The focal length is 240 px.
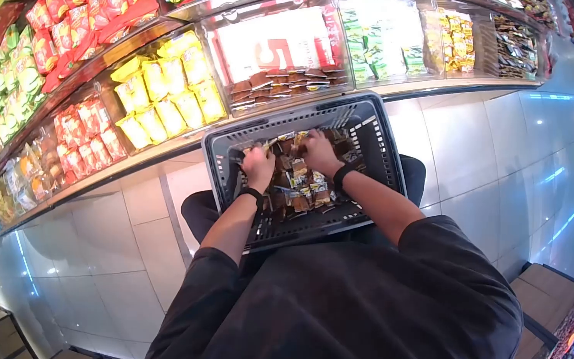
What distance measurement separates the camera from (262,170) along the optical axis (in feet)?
1.982

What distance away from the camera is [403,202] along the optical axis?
15.80 inches

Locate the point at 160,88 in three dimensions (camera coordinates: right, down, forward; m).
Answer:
(-0.293, -0.222, 0.476)

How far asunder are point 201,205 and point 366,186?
459 millimetres

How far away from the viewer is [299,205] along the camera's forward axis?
2.298 feet

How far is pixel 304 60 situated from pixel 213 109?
0.896ft

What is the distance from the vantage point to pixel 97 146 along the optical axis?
19.95 inches

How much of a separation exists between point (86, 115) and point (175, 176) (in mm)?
715

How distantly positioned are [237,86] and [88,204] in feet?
4.090

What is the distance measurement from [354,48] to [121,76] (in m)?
0.604

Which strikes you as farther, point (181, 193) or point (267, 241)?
point (181, 193)

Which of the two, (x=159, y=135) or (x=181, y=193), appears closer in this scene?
(x=159, y=135)

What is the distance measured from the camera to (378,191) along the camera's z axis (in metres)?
0.448

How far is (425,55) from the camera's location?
560 mm

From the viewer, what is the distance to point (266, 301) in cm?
26.3

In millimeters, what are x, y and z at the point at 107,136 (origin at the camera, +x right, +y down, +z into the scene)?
(-472, -125, 492)

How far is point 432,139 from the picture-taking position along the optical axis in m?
1.135

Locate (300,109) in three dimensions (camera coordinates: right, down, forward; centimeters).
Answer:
(3.6, -17.7, 57.8)

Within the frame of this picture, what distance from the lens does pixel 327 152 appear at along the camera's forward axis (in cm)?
58.2

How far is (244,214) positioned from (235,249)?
0.284 ft
